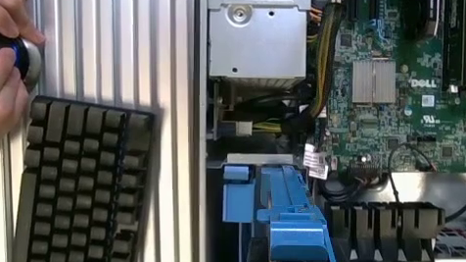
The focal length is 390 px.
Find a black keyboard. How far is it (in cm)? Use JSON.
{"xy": [86, 156], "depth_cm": 38.9}
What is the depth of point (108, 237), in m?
0.397
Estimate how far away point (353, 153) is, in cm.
40.5
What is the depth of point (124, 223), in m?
0.391
